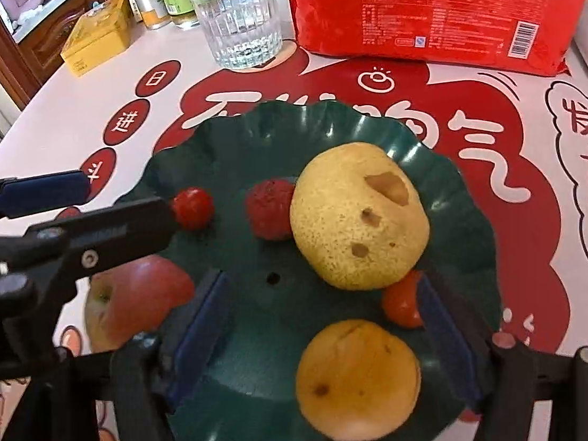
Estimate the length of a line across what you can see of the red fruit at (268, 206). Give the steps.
Physical span ~ 3.4 cm
Edge pixels: (267, 239), (270, 179)
Span in the image = sqrt((270 - 267)**2 + (239 - 179)**2) = 60 px
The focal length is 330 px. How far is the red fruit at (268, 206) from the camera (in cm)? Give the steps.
Depth = focal length * physical span / span in the image = 330 * 3.4 / 60 = 18.7 cm
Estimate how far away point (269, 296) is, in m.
0.17
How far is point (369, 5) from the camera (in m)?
0.24
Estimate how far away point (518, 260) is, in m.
0.17
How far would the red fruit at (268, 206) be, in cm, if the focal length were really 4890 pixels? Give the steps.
Depth = focal length * physical span / span in the image = 4890 * 3.4 / 60 = 277.1 cm
